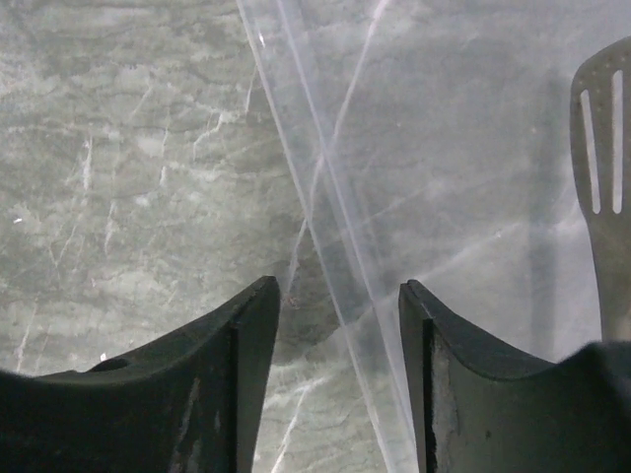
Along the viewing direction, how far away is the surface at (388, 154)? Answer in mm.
Roughly 152 millimetres
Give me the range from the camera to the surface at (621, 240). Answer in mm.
Roughly 128 millimetres
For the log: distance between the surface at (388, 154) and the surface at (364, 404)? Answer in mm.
Roughly 94 millimetres
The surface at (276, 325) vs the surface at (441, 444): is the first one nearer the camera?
No
